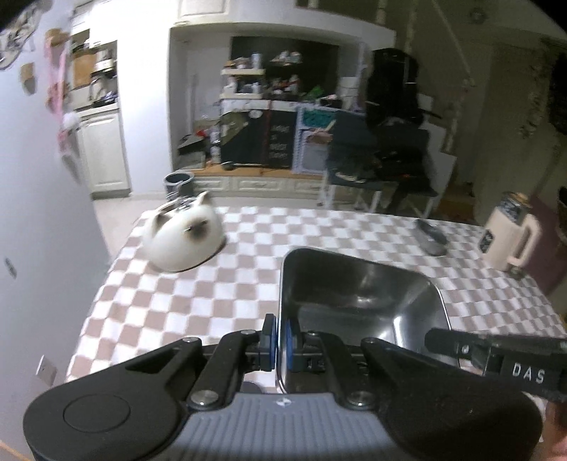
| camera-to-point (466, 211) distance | 254 centimeters |
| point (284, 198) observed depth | 230 centimeters |
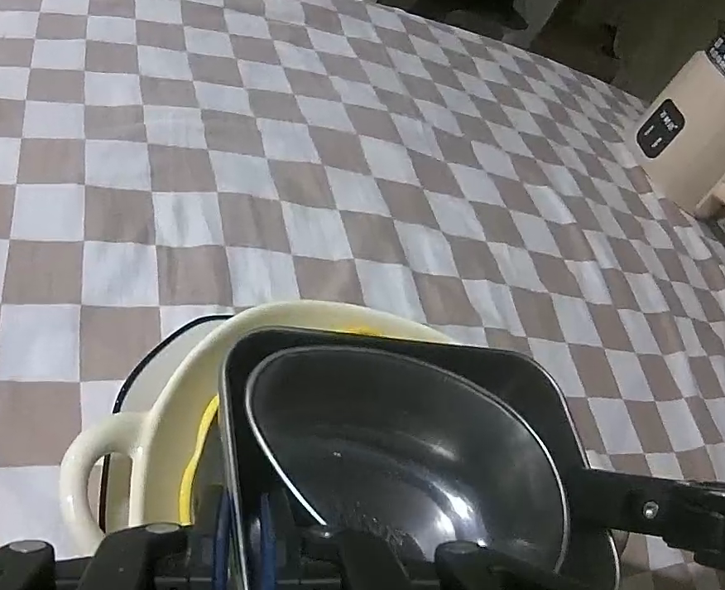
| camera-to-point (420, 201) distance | 43 centimeters |
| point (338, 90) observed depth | 47 centimeters |
